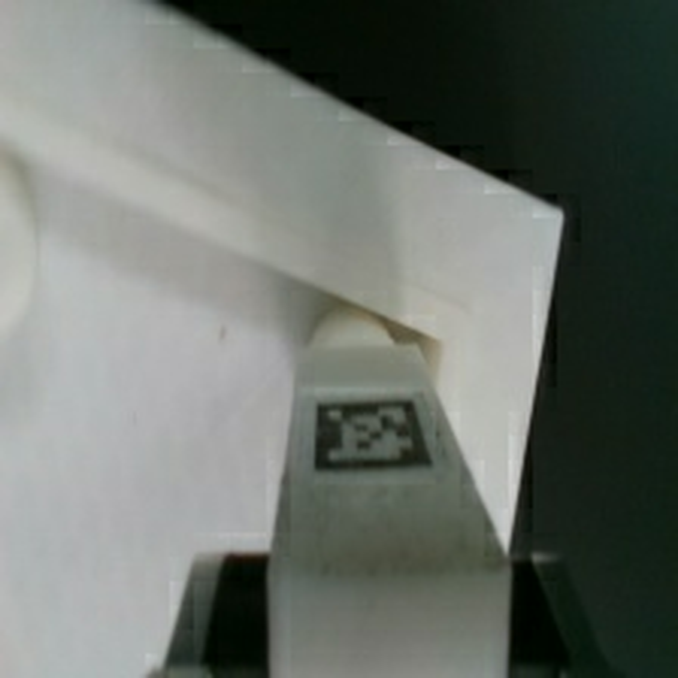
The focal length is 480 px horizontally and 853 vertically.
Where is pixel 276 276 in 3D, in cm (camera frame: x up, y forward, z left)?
(1.0, 14.8, 2.1)

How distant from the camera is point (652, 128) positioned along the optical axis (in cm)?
15.4

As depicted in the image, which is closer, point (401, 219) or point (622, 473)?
point (401, 219)

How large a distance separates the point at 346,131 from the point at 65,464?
10.6cm

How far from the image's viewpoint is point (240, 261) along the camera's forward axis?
147 mm

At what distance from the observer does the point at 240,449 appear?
0.502 ft

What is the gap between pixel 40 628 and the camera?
15.5 cm

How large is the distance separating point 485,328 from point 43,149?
0.378 ft

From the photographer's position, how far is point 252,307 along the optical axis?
0.488 feet

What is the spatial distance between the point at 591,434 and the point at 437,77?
8.6 cm

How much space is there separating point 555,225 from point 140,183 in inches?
4.18

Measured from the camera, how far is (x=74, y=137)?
11.8cm

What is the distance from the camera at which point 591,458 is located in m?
0.16

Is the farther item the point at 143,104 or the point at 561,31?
the point at 561,31

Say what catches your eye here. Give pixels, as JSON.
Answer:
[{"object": "leg", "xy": [376, 428]}]

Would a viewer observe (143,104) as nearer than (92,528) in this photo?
Yes

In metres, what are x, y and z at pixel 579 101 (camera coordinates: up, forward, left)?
(0.041, 0.152, -0.074)

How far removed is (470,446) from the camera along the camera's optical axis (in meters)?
0.13
